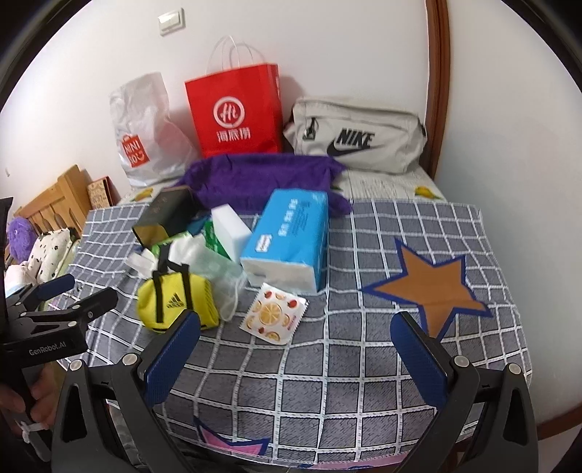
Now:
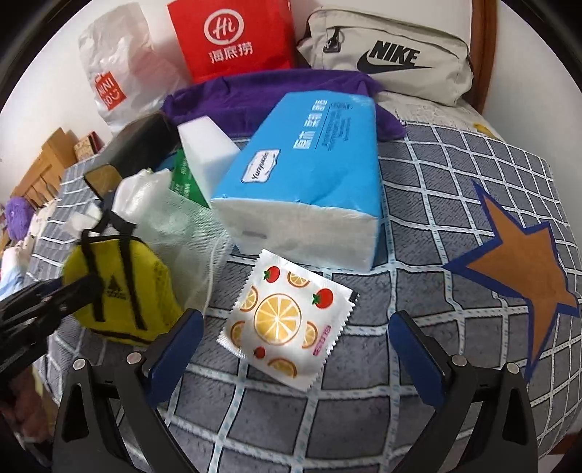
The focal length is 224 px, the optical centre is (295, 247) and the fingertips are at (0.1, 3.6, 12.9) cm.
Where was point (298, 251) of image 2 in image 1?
[281, 284]
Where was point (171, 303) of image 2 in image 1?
[213, 309]
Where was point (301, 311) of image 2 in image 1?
[281, 309]
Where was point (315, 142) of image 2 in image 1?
[289, 231]
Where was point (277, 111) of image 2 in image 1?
[269, 206]
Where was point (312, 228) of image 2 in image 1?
[286, 272]
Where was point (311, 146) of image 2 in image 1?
[286, 234]
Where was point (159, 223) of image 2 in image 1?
[203, 268]
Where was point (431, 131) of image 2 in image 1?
[371, 206]
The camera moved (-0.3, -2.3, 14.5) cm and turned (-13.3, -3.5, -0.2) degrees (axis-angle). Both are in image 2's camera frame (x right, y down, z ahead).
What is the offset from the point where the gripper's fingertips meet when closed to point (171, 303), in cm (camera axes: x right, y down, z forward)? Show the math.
Match in image 1: (213, 309)
Lens distortion: too large to triangulate
Estimated depth: about 12.1 cm
Right of the camera: about -7.7 cm
Down from the camera: about 3.5 cm
Offset = (right, down, depth) - fingertips = (-7.7, 3.5, 12.1) - (0.1, 3.6, 12.9) = (-7.8, -0.1, -0.8) cm
Between the fingers? no
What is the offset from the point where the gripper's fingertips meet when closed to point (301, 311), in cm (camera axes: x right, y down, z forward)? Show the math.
Match in image 1: (281, 309)
Lens distortion: small
Corrected for the turn = (281, 309) rotated by (13.3, 3.5, 0.2) degrees = (295, 255)
Shift in y = 255 - 311 = -56 px
Pixels from centre = 255 - 247 = 8 px
Depth = (focal length * move down - pixels from centre * move ahead) / shift = (224 * (-2.3) - 8 * 14.5) / (-56) = (-515.2 - 116) / (-56) = -631.2 / (-56) = 11.3 cm
Right of the camera = (x - centre x) * depth / focal length = (301 - 295) * 11.3 / 224 = 0.3 cm
Down from the camera = (y - centre y) * depth / focal length = (311 - 247) * 11.3 / 224 = 3.2 cm
Offset = (right, down, depth) - fingertips = (0.3, 3.2, 11.3) - (0.1, 3.6, 12.9) = (0.2, -0.4, -1.6) cm
Between the fingers? yes
